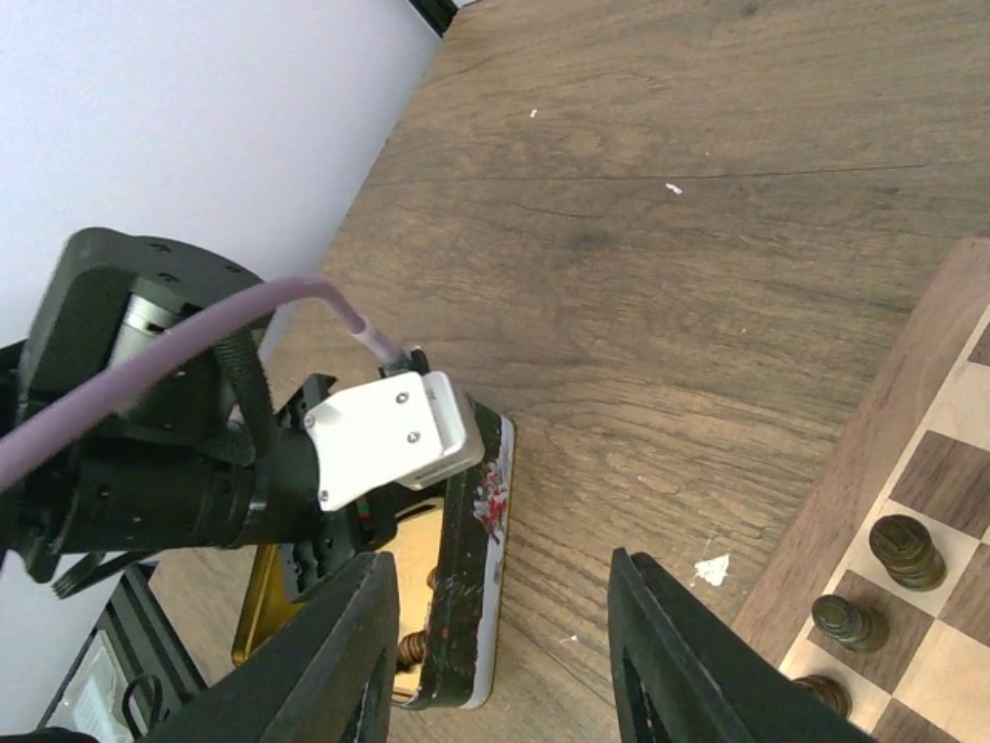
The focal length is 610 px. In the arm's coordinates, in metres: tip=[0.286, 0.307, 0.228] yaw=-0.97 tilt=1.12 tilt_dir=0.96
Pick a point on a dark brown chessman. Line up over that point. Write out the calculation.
Dark brown chessman: pixel (902, 545)
Going straight down, the gripper lands at: (817, 687)
Offset right in the image ≈ 0.048 m
Offset up in the image ≈ 0.030 m
Image right, in the arm's axes = (cos(yaw), sin(yaw)) = (cos(-0.97), sin(-0.97)) = (0.565, -0.825)
Image up, in the arm's axes = (-sin(yaw), cos(yaw)) = (0.825, 0.565)
Move = offset right × image right + offset up × image up = 0.048 × (0.565, -0.825) + 0.030 × (0.825, 0.565) = (0.052, -0.023) m
Goal = tip + move = (0.286, 0.307) + (0.052, -0.023) = (0.338, 0.284) m
Length of the move = √(0.052² + (-0.023)²) = 0.057 m
Lined up to begin with (within 0.02 m)? 0.057 ≥ 0.02, so no
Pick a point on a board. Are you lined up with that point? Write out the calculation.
Board: pixel (922, 688)
Going straight down, the gripper lands at: (817, 687)
Offset right in the image ≈ 0.037 m
Offset up in the image ≈ -0.003 m
Image right, in the arm's axes = (cos(yaw), sin(yaw)) = (cos(-0.97), sin(-0.97)) = (0.565, -0.825)
Image up, in the arm's axes = (-sin(yaw), cos(yaw)) = (0.825, 0.565)
Move = offset right × image right + offset up × image up = 0.037 × (0.565, -0.825) + (-0.003) × (0.825, 0.565) = (0.018, -0.032) m
Goal = tip + move = (0.286, 0.307) + (0.018, -0.032) = (0.304, 0.275) m
Length of the move = √(0.018² + (-0.032)²) = 0.037 m
Lined up (within 0.02 m)? 0.037 ≥ 0.02, so no
